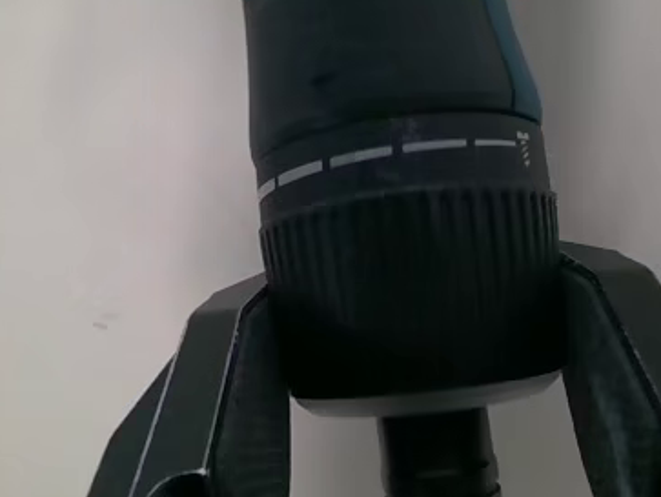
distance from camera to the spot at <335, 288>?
From the lens, the spot at <335, 288> is about 83 millimeters away.

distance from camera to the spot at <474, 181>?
From the lens, the spot at <474, 181> is about 80 millimeters away.

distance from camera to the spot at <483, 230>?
From the lens, the spot at <483, 230> is about 80 millimeters away.

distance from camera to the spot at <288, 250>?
From the lens, the spot at <288, 250> is about 86 millimeters away.

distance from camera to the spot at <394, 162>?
From the lens, the spot at <394, 162> is about 80 millimeters away.

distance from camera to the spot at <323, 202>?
From the lens, the spot at <323, 202> is about 82 millimeters away.

